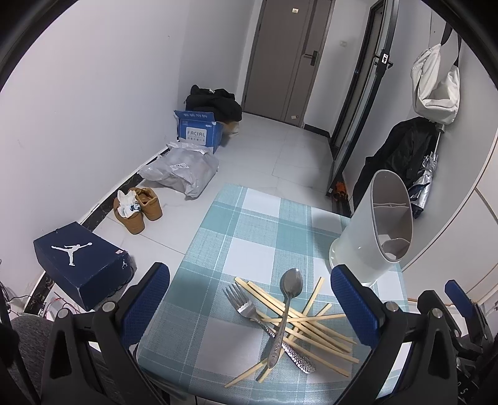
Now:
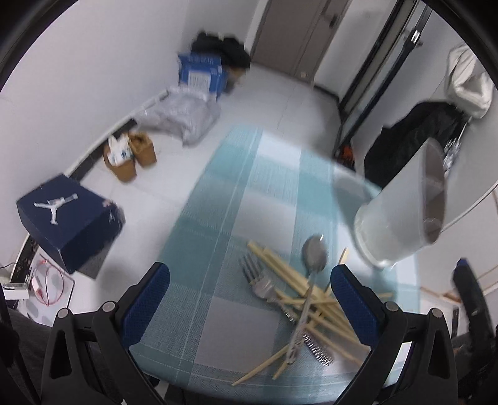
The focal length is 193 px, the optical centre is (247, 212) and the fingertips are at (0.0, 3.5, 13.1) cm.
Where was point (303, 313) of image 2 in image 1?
[280, 329]
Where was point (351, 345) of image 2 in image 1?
[332, 356]
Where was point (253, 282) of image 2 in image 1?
[240, 307]
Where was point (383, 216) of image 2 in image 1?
[350, 246]
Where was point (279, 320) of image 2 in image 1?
[262, 335]
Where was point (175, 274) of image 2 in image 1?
[179, 301]
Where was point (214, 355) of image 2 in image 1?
[211, 362]
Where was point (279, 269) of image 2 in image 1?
[261, 296]
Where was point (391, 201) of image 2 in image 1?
[354, 231]
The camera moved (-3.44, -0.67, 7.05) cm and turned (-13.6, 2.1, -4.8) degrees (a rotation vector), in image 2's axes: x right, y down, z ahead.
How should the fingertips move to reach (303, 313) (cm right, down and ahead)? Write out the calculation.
Match in image 1: (280, 329)
Lens distortion: too large to triangulate
Depth ≈ 17.9 cm
Right of the camera ≈ 5.9 cm
Down from the camera ≈ 10.7 cm
From the fingertips = (right, down, depth) - fingertips = (5.9, 10.7, 17.9) - (0.0, 3.5, 13.1) = (5.9, 7.2, 4.8) cm
Is that point where the fingertips would close? no
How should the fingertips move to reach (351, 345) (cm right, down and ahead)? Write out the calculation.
Match in image 1: (332, 356)
Lens distortion: too large to triangulate
Depth ≈ 17.9 cm
Right of the camera ≈ 13.5 cm
Down from the camera ≈ 17.2 cm
From the fingertips = (right, down, depth) - fingertips = (13.5, 17.2, 17.9) - (0.0, 3.5, 13.1) = (13.5, 13.7, 4.8) cm
Is that point where the fingertips would close? no
